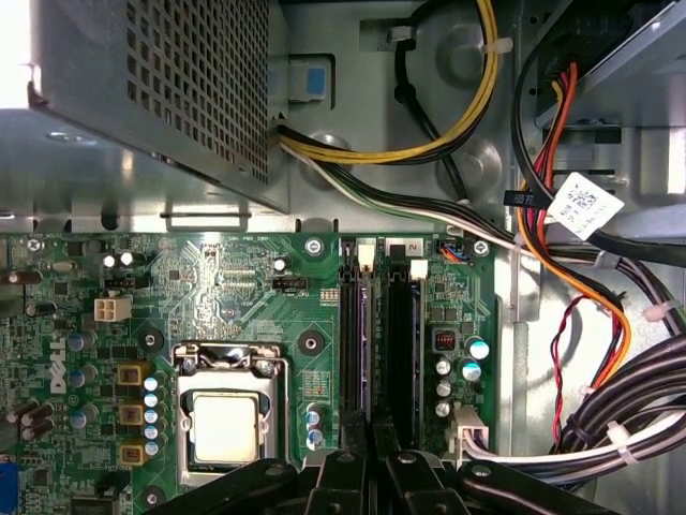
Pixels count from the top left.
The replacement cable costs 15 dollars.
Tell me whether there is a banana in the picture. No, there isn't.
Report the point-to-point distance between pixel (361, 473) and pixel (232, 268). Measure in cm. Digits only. 11.7
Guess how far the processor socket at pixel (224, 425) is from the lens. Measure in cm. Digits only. 18.8
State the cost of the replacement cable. The replacement cable costs 15 dollars.
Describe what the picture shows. A black gripper reaches into an open computer case with a green Dell motherboard, a perforated metal box and bundles of coloured cables.
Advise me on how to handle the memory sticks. Hold them by their edges and avoid touching the metal contacts.
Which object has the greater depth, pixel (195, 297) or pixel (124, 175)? pixel (195, 297)
